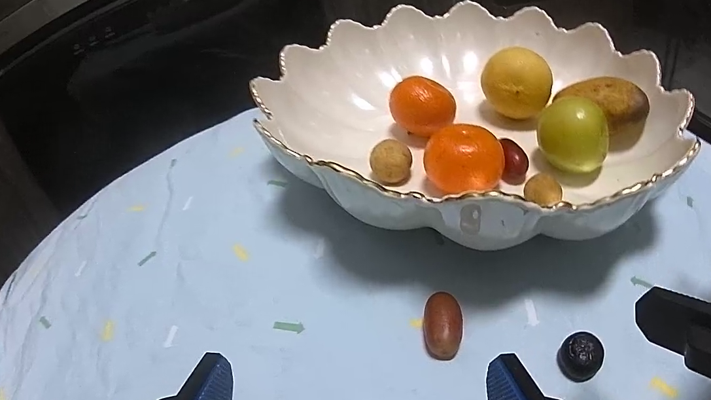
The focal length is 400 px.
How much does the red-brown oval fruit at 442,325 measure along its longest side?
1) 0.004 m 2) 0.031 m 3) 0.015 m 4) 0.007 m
2
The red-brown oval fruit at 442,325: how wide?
0.019 m
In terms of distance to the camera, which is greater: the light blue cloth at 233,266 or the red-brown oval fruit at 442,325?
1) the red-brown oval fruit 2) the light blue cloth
2
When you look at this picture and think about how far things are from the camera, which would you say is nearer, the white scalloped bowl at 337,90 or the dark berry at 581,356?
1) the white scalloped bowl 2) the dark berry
2
